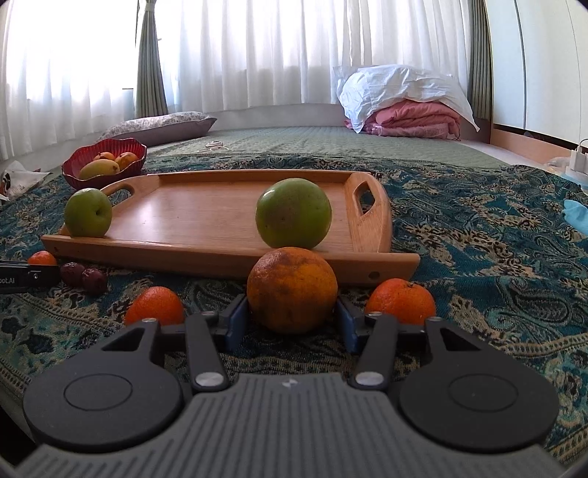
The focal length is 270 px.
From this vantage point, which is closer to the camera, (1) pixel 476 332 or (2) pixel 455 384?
(2) pixel 455 384

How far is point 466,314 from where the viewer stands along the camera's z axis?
0.146m

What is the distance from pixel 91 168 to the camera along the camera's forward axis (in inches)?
18.17

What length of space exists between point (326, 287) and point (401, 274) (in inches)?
3.10

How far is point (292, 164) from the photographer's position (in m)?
0.527

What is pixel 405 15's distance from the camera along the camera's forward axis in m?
1.210

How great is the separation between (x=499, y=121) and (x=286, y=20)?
4.676 ft

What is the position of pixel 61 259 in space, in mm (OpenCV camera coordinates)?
(-254, 27, 223)

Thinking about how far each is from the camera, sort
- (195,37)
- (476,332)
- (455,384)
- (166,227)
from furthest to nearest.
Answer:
(195,37)
(166,227)
(476,332)
(455,384)

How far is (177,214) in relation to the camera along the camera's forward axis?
0.308 meters

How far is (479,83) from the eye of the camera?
1217 millimetres

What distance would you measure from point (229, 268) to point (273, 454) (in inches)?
6.45

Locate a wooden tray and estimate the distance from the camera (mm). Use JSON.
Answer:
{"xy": [206, 213], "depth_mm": 302}

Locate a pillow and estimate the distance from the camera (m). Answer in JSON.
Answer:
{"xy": [158, 127], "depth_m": 1.239}

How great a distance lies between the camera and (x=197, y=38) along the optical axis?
4.664 ft

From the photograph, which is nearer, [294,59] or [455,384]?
[455,384]

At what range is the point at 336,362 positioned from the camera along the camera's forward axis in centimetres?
12.8

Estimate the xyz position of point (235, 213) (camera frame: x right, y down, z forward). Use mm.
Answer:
(-62, -25, 303)

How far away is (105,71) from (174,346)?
73.39 inches
